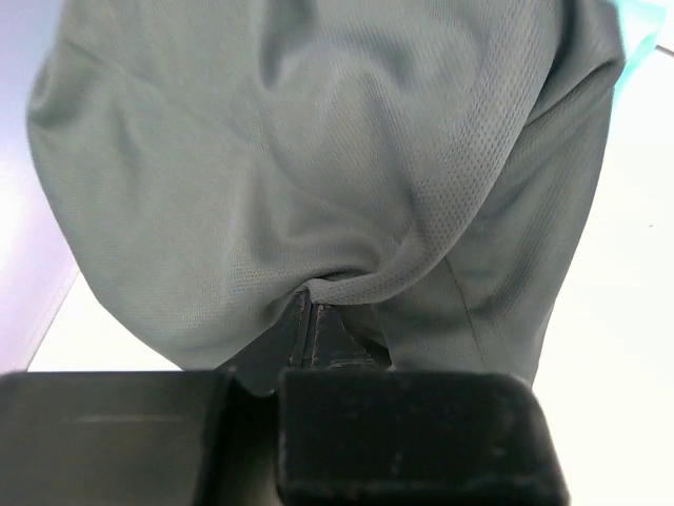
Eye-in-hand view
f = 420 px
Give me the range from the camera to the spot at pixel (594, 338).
It's 19.1 centimetres away.
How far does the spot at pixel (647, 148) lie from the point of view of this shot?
Around 18.5 centimetres.
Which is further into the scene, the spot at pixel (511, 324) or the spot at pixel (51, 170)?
That's the spot at pixel (51, 170).
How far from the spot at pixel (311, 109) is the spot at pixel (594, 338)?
I'd say 16.5 centimetres.
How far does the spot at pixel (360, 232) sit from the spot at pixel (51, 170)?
Estimated: 15.5 centimetres.
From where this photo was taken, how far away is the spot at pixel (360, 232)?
The spot at pixel (360, 232) sits about 14.2 centimetres away.
